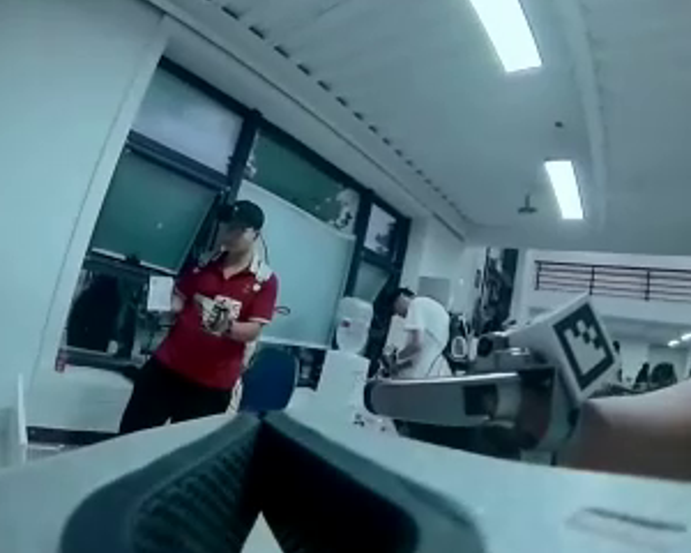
Q: I want to know how far the red shirt at [206, 353] is from the spot at [256, 397]. (in feet)
A: 3.2 feet
Q: Tell me the distance from the viewpoint to the red shirt at [206, 353]. (in feet)
A: 4.4 feet
Q: From the spot at [54, 137], how far is the spot at [397, 199]? (in feet)
A: 11.4 feet
Q: Depth estimate for the spot at [471, 190], please. (in feet)
A: 12.9 feet
Q: Which one is closer to the lens, the spot at [196, 74] or the spot at [397, 199], in this image?
A: the spot at [196, 74]
Q: From this vantage point, how far off is the spot at [434, 169]? (in feet)
A: 12.0 feet
Q: How far apart, point to point, are the spot at [434, 169] and the spot at [471, 190]? (in feet)
A: 1.9 feet
Q: Q: distance between the spot at [542, 33] and the spot at [196, 74]? (in feet)
A: 7.5 feet
